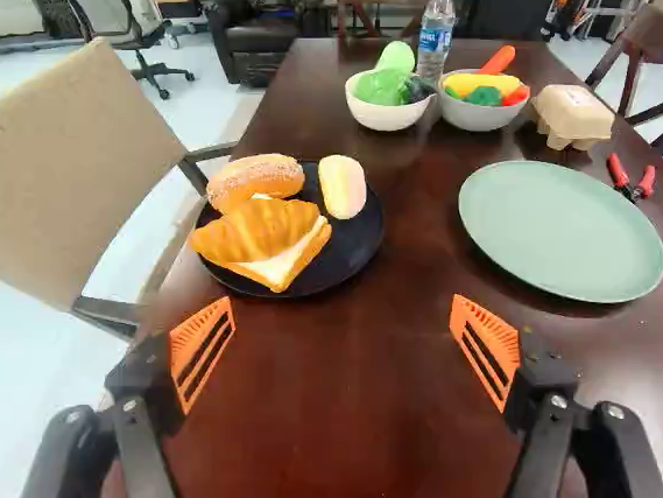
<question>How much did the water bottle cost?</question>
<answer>Can't tell from the photo.</answer>
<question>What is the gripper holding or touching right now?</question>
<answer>The gripper is open and isn't holding anything.</answer>
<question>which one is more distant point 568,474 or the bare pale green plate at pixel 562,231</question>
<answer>The bare pale green plate at pixel 562,231.</answer>
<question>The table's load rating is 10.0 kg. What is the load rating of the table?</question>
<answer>10.0 kg</answer>
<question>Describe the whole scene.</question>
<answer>A dark wooden table holds plates, two bowls of colorful items, bread-like items, a water bottle, a small carton and a red-handled tool. Two orange gripper fingers reach in from the bottom of the view. Chairs stand around the table on a pale floor.</answer>
